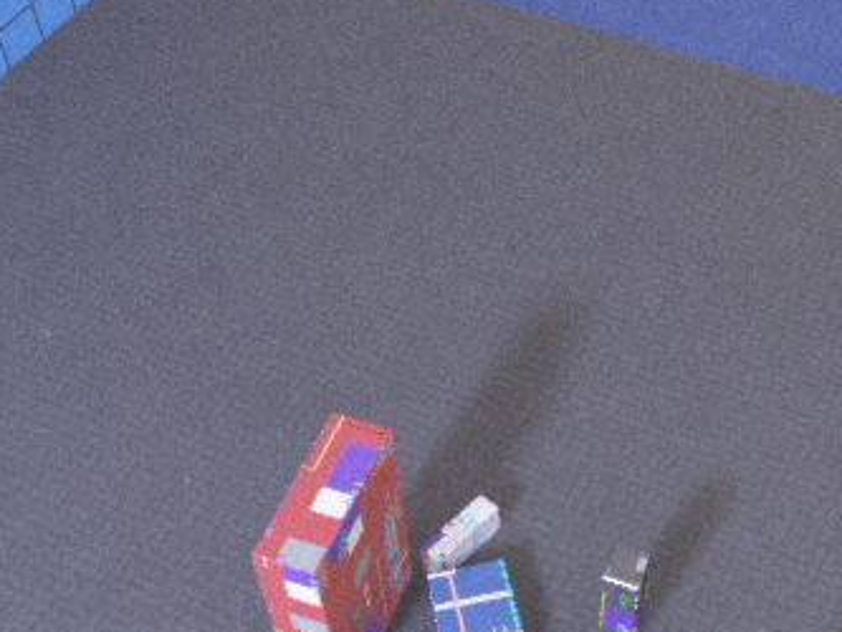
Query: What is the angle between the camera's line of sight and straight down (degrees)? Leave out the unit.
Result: 43
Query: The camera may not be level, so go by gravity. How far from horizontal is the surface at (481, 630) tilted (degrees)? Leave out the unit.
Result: 0
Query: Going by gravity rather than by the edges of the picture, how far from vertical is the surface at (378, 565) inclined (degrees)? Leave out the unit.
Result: 0
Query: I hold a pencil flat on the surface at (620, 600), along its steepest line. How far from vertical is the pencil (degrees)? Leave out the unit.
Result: 0
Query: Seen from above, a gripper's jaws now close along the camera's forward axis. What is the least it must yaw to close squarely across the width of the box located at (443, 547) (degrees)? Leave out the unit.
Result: 45
